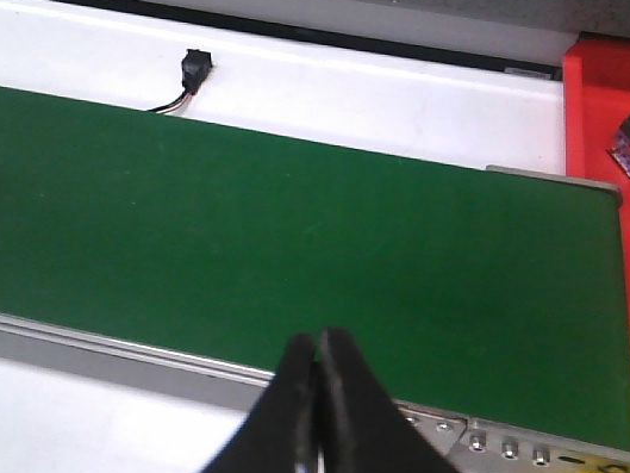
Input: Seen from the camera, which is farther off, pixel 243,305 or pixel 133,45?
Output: pixel 133,45
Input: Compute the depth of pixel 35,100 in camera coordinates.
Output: 0.379 m
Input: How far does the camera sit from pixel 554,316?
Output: 0.298 m
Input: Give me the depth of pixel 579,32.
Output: 0.450 m
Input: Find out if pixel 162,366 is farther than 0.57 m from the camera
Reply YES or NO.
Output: NO
